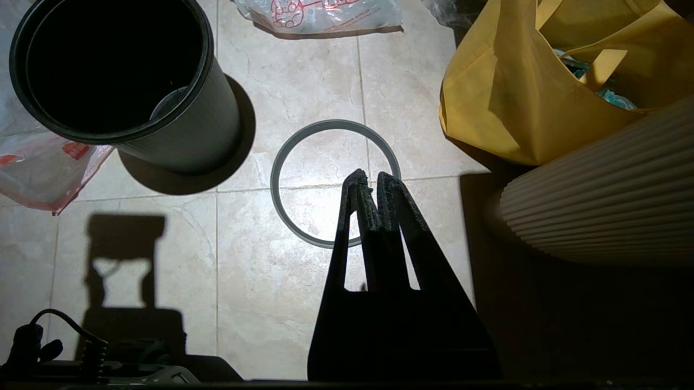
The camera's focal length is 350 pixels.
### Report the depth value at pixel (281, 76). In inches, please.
28.8 in

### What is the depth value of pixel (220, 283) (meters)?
0.650 m

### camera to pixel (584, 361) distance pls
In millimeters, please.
639 mm

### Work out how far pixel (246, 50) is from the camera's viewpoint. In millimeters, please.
740 mm

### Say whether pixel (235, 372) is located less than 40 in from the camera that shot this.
yes

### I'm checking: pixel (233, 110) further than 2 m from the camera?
no

